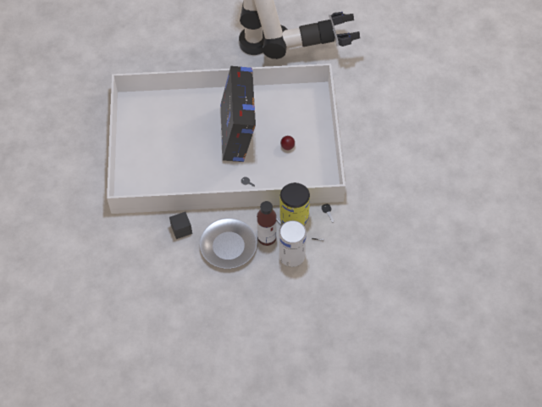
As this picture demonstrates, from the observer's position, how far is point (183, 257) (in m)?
2.370

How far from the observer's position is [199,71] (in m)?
2.588

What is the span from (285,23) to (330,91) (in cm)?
31.1

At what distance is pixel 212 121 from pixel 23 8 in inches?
28.14

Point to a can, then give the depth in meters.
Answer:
(292, 243), 2.252 meters

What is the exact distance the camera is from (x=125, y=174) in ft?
8.199

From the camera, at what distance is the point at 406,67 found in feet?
8.816

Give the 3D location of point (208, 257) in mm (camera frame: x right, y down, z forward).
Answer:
(-155, 134, 2354)

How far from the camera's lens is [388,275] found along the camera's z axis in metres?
2.339

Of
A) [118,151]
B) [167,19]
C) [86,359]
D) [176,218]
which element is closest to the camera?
[86,359]

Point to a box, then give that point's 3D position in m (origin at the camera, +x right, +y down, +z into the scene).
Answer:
(237, 114), at (-0.084, -0.225, 2.388)

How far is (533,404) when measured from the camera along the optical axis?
2164 mm

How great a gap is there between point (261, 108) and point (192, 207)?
1.209 ft

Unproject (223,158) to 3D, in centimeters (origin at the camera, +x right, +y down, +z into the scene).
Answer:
(-12.4, -11.9, 249.5)

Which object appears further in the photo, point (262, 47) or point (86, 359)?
point (262, 47)

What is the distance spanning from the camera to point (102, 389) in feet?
7.183

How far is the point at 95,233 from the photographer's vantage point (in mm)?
2408

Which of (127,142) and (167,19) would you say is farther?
(167,19)

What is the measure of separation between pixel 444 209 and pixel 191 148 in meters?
0.686
